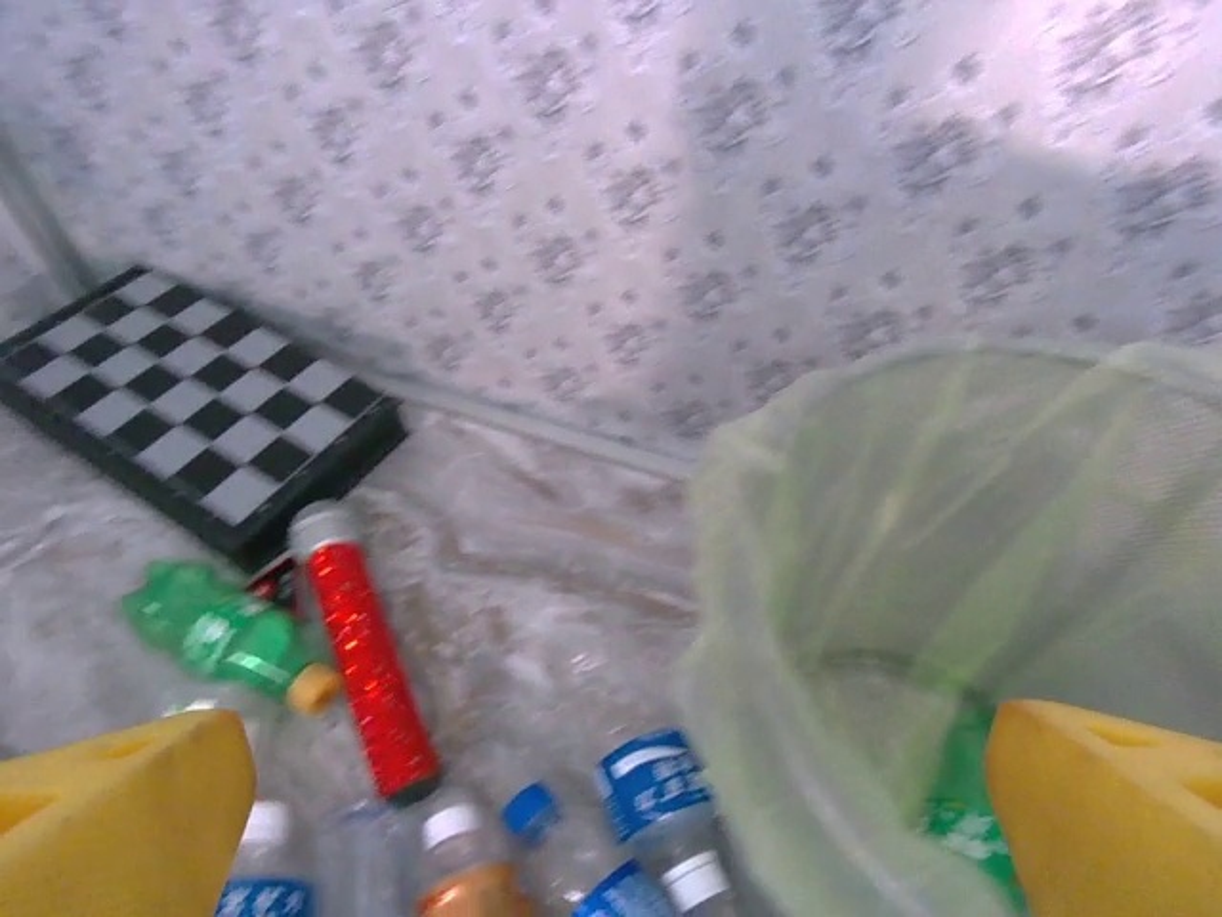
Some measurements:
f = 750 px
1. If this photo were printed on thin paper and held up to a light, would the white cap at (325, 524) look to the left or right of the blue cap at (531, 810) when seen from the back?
right
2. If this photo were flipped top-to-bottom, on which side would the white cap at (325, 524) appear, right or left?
left
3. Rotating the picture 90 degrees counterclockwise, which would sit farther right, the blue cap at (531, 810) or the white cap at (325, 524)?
the blue cap
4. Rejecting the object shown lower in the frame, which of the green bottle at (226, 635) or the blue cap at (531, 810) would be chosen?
the green bottle
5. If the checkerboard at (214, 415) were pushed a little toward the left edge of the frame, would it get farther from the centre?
yes
